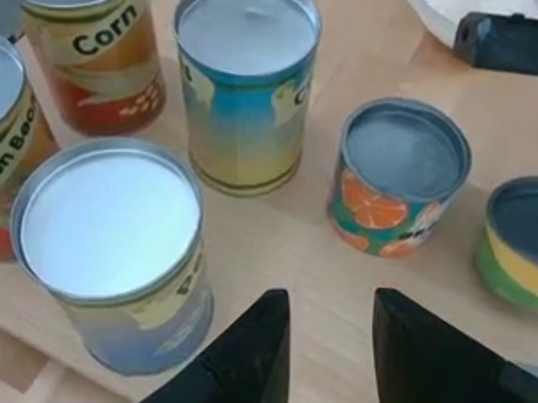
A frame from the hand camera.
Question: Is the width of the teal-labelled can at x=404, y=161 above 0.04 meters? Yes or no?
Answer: yes

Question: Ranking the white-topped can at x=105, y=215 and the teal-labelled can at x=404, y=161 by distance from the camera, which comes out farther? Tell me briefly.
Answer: The teal-labelled can, I'd say.

